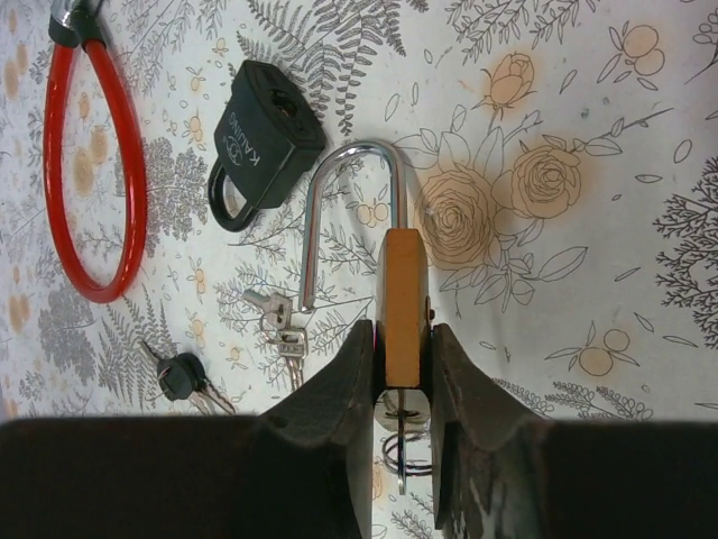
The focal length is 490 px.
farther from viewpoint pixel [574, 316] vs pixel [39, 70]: Pixel [39, 70].
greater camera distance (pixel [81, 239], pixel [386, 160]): Pixel [81, 239].
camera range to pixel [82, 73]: 41.4cm.
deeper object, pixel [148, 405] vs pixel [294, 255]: Pixel [148, 405].
